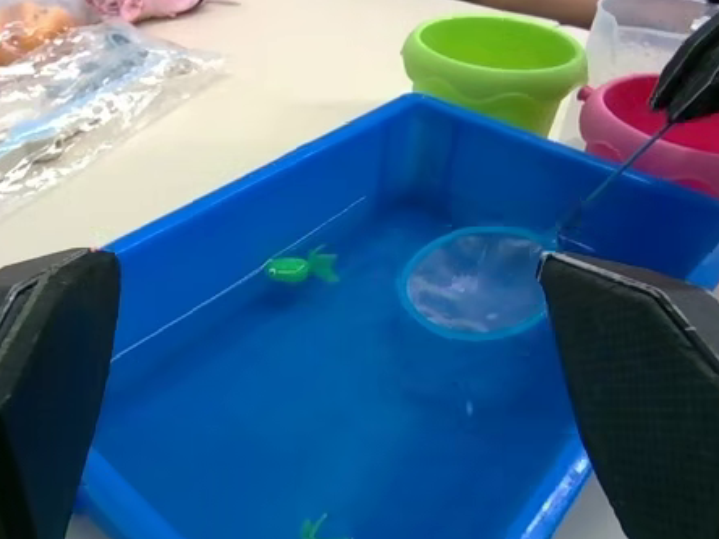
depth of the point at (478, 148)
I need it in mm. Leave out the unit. 364
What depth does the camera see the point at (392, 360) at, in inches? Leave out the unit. 11.5
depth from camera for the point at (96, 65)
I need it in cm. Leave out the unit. 52.3
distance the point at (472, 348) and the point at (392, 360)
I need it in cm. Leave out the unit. 3.8
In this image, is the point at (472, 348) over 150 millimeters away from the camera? Yes.
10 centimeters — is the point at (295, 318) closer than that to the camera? No.
